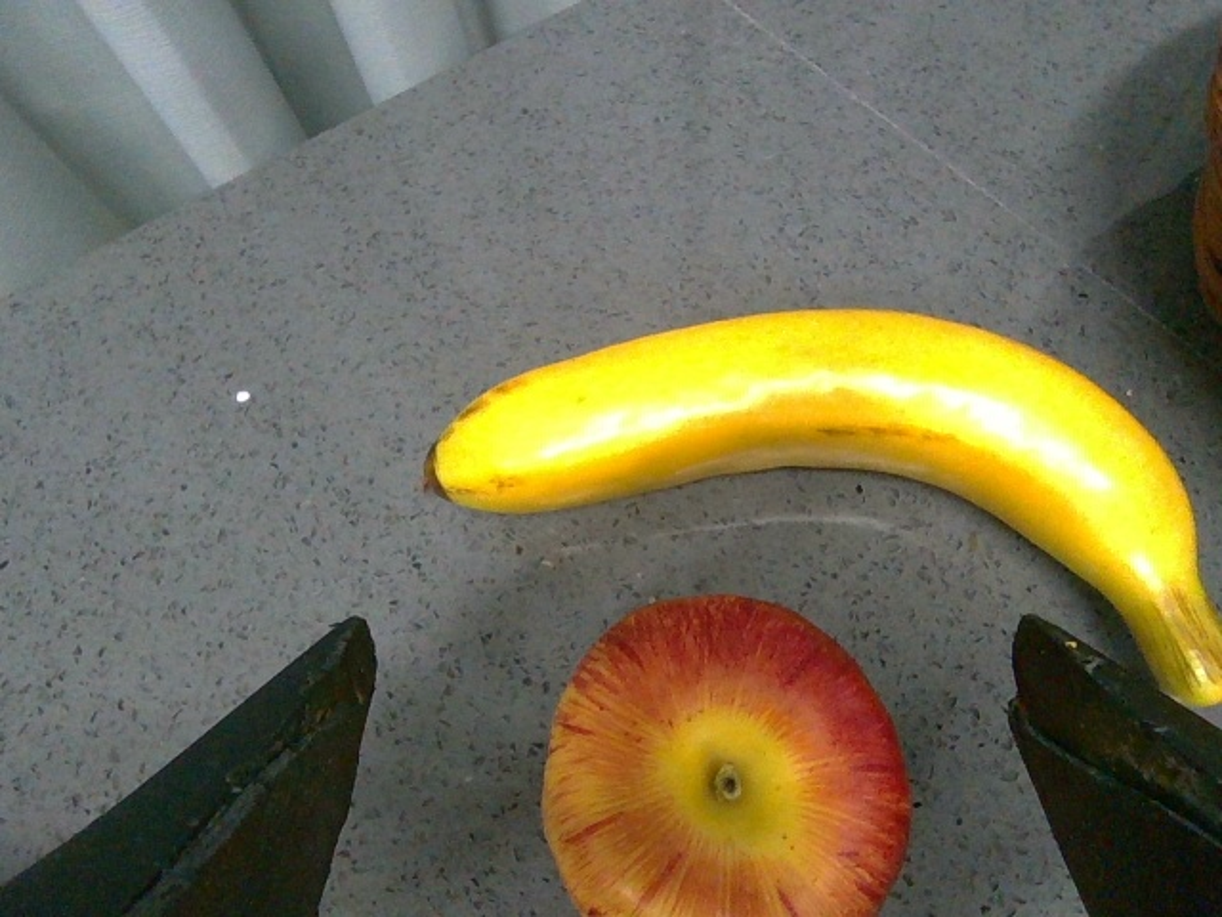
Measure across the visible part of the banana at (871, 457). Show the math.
Actual span ≈ 15.5 cm
Opposite edges: (540, 367), (1196, 546)
Apparent span = √((1196 − 540)² + (546 − 367)²) = 680 px
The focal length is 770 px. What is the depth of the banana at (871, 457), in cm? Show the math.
Depth = focal length × actual span ÷ apparent span = 770 × 15.5 ÷ 680 = 17.6 cm
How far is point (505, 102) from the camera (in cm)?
29.8
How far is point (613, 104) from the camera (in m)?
0.291
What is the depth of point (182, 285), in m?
0.271
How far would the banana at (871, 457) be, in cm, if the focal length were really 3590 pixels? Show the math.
Depth = focal length × actual span ÷ apparent span = 3590 × 15.5 ÷ 680 = 81.8 cm
